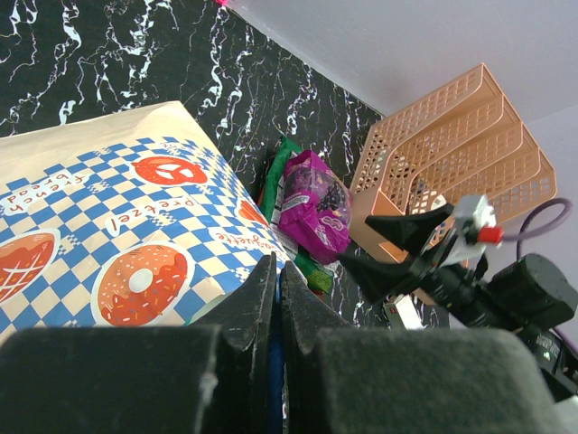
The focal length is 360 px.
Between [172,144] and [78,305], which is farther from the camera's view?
[172,144]

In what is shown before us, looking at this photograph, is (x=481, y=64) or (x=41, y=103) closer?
(x=41, y=103)

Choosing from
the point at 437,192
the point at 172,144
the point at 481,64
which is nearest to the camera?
the point at 172,144

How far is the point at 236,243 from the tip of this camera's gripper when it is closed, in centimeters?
6.7

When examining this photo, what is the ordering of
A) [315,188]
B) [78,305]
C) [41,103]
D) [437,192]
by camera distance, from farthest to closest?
[437,192] > [315,188] > [41,103] > [78,305]

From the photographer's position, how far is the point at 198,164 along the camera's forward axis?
28.8 centimetres

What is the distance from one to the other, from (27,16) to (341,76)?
612mm

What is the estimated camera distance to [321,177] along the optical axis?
1.859 feet

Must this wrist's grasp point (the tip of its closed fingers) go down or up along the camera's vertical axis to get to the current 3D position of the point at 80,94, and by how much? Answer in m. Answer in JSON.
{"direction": "up", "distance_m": 0.187}

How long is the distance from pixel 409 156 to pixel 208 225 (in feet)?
2.43

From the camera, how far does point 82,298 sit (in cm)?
17.2

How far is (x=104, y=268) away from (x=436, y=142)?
0.76 meters

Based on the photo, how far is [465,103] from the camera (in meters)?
0.73

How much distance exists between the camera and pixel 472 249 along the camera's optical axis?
37.1 cm

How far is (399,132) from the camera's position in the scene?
0.76 metres

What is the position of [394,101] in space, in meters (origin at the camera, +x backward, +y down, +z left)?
(-0.906, -0.303, -0.288)

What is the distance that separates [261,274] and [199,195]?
141mm

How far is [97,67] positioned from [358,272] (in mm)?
459

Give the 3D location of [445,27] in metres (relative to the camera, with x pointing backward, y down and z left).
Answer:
(-0.713, -0.391, -0.333)

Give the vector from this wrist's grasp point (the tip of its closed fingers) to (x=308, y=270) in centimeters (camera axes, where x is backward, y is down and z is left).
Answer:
(-42.5, 6.4, -4.4)

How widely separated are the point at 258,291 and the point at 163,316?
83 millimetres

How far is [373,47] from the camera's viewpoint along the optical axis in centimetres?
76.6

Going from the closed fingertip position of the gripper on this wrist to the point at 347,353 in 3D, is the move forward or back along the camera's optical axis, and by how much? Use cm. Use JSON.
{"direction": "back", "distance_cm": 11.8}

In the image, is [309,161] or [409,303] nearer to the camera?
[309,161]

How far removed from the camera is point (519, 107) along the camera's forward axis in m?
0.89

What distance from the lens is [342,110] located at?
82.5 cm

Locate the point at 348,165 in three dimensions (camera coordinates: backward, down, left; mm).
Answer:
(-783, -120, -145)
